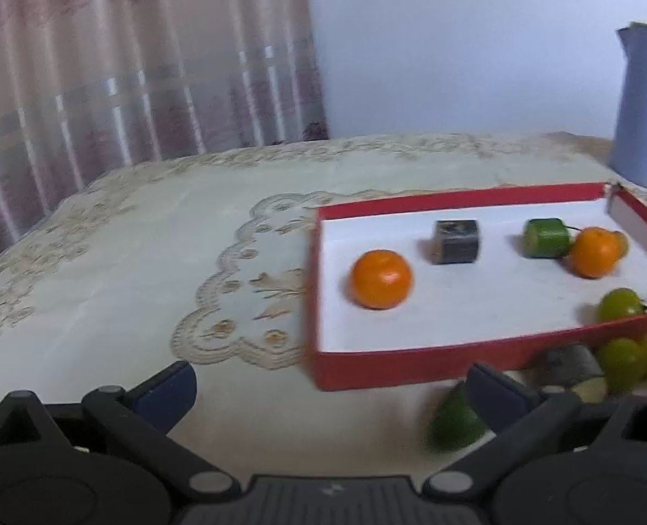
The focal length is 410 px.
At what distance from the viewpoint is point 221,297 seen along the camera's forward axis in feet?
1.072

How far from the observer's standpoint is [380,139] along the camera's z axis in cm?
63.8

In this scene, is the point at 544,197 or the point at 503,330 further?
the point at 544,197

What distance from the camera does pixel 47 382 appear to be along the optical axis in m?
0.255

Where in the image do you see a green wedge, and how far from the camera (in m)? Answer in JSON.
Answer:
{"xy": [454, 420], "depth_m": 0.178}

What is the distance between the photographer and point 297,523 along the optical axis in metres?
0.049

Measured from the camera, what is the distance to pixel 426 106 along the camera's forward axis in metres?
1.171

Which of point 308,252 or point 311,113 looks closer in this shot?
point 308,252

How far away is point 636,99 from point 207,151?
3.077ft

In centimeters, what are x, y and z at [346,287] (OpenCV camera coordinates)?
(1.8, 1.9, 31.6)

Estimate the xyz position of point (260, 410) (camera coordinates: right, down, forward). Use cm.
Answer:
(-3.7, 8.6, 22.6)

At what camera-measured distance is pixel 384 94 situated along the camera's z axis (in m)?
1.212

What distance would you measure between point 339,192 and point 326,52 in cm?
96.1

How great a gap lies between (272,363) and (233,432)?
0.057 metres

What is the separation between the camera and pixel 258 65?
112.8 cm

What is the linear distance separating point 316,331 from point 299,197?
0.270 metres

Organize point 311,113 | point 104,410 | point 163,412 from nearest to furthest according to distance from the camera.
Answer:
1. point 104,410
2. point 163,412
3. point 311,113

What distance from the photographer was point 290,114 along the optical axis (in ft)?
4.254
